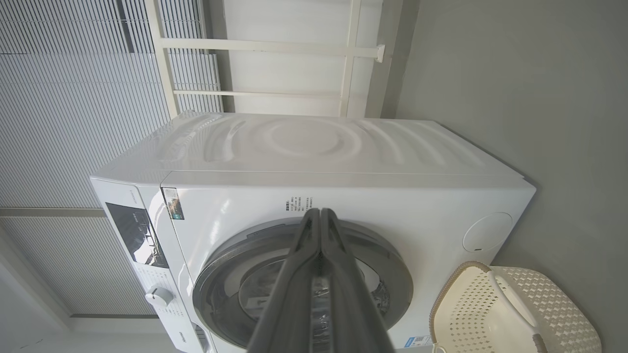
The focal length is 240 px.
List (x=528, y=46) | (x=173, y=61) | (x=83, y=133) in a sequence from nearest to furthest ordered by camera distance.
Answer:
(x=528, y=46) < (x=173, y=61) < (x=83, y=133)

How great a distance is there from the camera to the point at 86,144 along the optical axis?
143.3 cm

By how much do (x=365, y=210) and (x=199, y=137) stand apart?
0.439 meters

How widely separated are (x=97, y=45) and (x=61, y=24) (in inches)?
7.44

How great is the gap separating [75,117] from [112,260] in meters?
1.168

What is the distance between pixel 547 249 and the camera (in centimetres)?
45.4

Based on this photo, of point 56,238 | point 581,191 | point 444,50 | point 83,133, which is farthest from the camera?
point 56,238

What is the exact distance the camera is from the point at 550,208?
0.450m

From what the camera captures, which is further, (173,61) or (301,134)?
(173,61)

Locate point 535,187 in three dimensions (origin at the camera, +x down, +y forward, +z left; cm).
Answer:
(-1.5, 46.3, -44.4)

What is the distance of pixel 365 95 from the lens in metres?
1.342

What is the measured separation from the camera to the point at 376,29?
1201 mm

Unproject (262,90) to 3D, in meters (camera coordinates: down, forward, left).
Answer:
(-0.563, 1.298, 0.263)

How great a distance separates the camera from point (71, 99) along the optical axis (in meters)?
1.297

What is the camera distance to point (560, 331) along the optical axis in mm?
346

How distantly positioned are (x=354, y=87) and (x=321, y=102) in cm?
19.4

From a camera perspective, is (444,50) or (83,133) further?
(83,133)

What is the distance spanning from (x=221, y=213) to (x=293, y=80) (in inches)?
41.56

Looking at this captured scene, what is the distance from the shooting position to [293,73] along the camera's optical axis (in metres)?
1.256

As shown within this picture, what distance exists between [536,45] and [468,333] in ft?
2.227

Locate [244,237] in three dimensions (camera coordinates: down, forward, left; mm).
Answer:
(78, 445, 124)

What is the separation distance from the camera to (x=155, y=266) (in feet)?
1.685

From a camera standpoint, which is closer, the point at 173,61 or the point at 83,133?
the point at 173,61
